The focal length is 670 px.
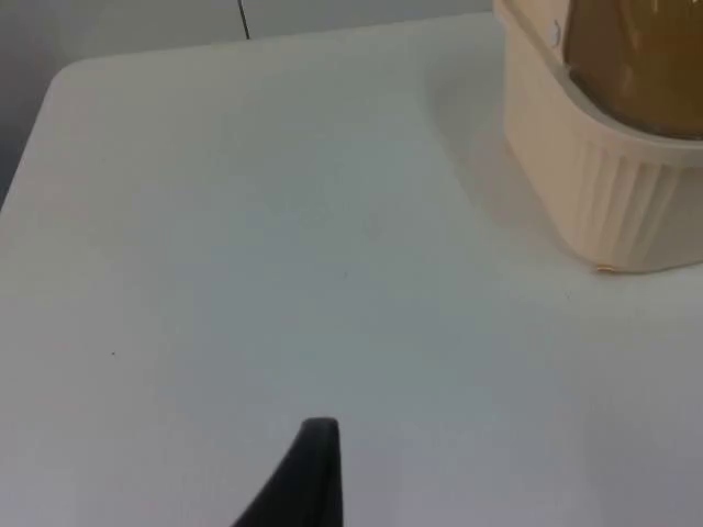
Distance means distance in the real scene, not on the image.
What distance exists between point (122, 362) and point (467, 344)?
23.8cm

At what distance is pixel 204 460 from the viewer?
41.7 centimetres

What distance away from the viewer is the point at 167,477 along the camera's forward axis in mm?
411

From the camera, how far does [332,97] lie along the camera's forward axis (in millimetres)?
660

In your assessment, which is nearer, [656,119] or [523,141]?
[656,119]

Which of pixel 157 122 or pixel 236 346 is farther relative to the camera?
pixel 157 122

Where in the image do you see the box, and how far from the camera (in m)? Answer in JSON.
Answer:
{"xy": [615, 186], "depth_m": 0.427}

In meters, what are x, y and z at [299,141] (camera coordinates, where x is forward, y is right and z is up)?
(0.620, -0.052, 0.124)

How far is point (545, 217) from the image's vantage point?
0.528 meters

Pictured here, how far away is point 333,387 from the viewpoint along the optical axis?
0.443 m

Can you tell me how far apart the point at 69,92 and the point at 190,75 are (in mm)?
126

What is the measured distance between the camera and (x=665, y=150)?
38.9 cm

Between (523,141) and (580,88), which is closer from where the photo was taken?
(580,88)

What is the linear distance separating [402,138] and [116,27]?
0.349m

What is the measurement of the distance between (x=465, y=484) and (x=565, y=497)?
0.182 feet

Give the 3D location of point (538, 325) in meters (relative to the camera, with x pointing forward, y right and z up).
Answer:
(0.462, 0.125, -0.034)

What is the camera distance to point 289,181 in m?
0.583

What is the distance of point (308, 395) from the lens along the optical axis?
0.441m
